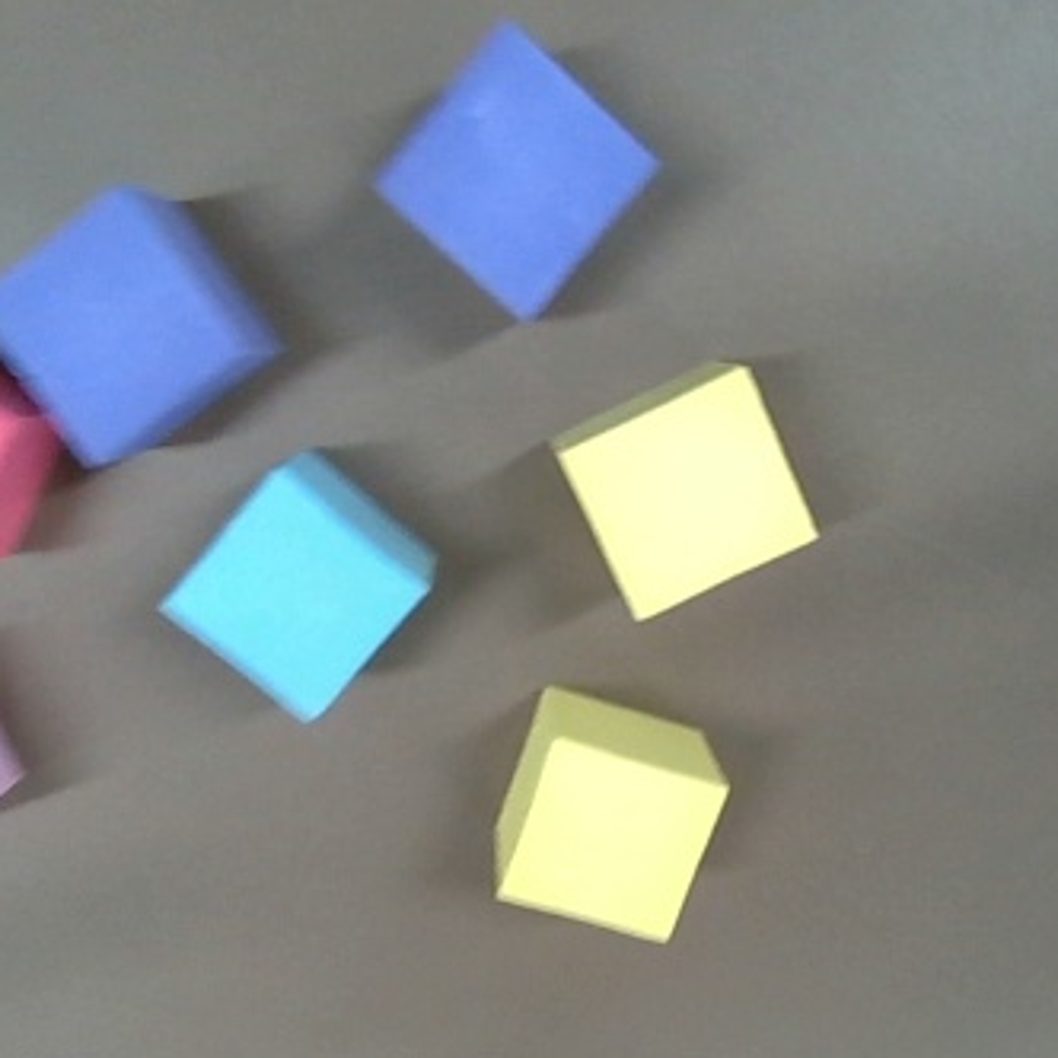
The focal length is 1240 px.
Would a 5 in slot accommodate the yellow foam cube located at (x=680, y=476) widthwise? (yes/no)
yes

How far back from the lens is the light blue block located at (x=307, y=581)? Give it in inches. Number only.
15.3

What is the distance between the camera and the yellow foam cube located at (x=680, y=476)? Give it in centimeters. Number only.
38.5

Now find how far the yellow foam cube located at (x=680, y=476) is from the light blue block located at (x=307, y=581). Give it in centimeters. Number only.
12.1

